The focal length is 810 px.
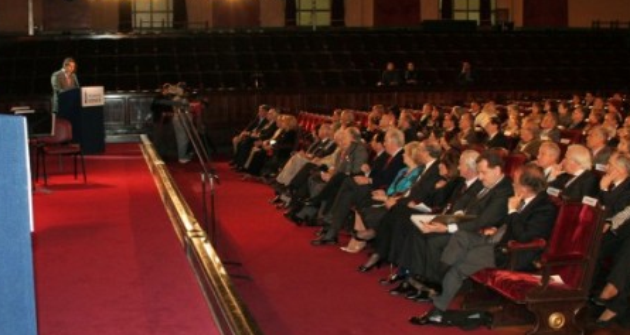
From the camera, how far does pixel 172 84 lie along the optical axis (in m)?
15.4

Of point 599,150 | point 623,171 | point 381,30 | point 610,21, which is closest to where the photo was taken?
point 623,171

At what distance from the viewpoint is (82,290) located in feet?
13.6

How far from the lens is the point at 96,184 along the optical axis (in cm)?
815

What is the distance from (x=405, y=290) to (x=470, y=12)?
18.5 meters

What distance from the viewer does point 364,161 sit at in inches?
305

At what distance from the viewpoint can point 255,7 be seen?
2094 cm

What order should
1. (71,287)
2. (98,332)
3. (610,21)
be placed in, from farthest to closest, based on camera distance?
(610,21)
(71,287)
(98,332)

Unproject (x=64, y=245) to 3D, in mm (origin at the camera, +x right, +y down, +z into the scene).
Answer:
(-1647, 512, 5212)

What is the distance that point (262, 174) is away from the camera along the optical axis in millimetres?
11047

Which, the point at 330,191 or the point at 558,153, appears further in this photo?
the point at 330,191

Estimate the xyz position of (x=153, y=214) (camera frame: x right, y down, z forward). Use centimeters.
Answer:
(-128, 37, 633)

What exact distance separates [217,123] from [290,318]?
10.1 meters

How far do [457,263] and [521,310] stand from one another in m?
0.46

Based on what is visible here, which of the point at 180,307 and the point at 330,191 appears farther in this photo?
the point at 330,191

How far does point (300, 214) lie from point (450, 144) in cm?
166

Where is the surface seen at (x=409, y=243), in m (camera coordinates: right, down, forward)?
(0.64, 0.52, 5.52)

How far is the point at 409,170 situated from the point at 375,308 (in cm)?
183

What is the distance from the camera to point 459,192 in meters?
6.02

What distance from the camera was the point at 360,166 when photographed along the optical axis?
7709 millimetres

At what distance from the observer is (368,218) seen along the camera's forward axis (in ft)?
21.6

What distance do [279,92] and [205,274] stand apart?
11.5m

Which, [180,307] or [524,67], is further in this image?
[524,67]
